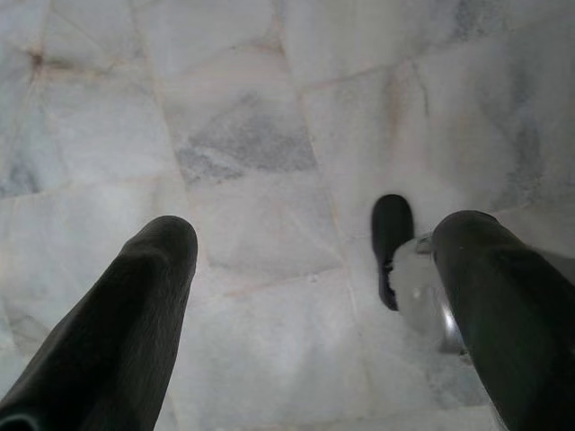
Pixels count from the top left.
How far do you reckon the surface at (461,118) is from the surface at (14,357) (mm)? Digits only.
926

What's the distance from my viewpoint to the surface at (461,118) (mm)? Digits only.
581

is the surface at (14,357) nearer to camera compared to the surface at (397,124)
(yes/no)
no

